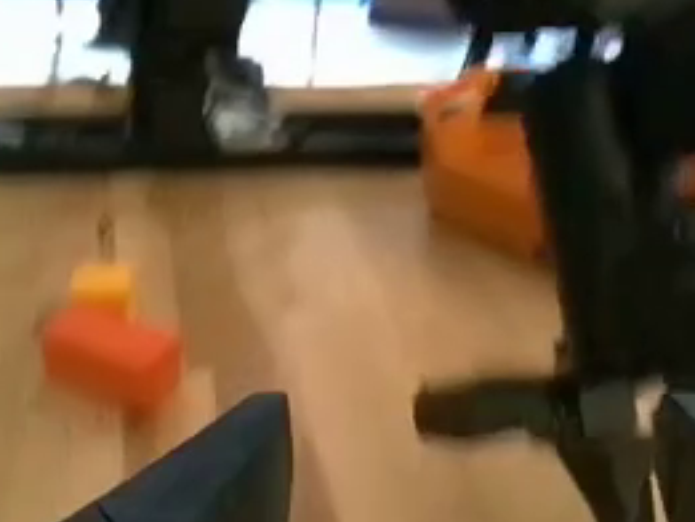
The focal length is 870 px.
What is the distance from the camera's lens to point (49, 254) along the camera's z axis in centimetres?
52.8

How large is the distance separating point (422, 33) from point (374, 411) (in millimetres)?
3237

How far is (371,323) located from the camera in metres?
0.493

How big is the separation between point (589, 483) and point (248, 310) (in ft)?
0.769

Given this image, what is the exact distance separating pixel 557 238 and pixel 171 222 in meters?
0.313

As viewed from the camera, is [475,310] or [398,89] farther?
[398,89]

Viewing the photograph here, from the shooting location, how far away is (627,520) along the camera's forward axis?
1.039 feet

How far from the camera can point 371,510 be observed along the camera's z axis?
0.377 m

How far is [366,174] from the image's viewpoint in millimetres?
654

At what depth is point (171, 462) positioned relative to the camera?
8.6 centimetres

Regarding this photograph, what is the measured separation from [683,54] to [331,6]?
3422mm

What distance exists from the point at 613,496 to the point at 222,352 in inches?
8.77

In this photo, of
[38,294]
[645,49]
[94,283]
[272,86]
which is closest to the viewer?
[645,49]

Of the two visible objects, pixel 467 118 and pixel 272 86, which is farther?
pixel 272 86

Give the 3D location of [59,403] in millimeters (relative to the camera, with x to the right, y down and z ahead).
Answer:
(-135, 68, 419)

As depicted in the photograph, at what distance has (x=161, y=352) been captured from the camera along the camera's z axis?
412 millimetres

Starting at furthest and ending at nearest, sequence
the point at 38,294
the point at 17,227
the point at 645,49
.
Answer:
the point at 17,227 > the point at 38,294 > the point at 645,49

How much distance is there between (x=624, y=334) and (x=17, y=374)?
0.293 m

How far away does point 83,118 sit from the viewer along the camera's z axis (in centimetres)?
65.1

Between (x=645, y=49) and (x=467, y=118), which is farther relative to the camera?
(x=467, y=118)

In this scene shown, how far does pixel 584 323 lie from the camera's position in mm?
313

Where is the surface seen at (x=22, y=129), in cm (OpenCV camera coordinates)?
(-22.5, -9.1, 62.1)

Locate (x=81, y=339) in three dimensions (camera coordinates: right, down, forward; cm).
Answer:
(-12.4, 3.7, 41.5)
